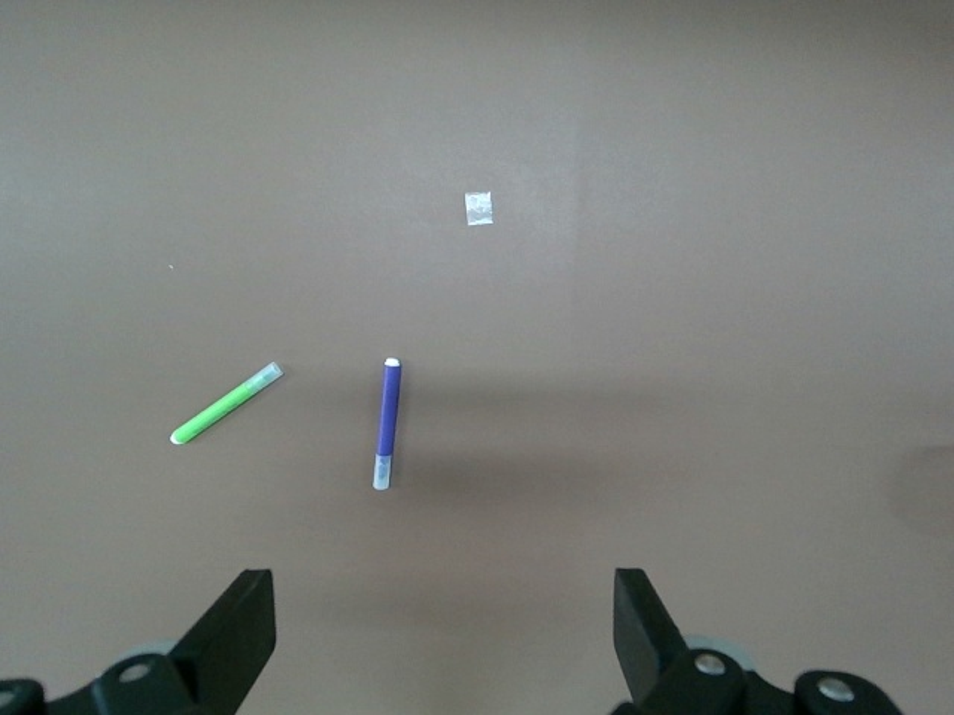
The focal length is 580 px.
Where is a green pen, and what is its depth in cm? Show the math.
Location: (270, 373)
Opposite edges: (173, 441), (279, 367)
Size in pixels = √((279 - 173)² + (441 - 367)²) = 129 px
Physical size ≈ 13.5 cm
Depth = focal length · physical size / size in pixels = 580 · 13.5 / 129 = 60.7 cm
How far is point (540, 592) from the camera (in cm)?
59.9
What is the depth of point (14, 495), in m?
0.600
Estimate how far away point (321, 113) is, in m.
0.532
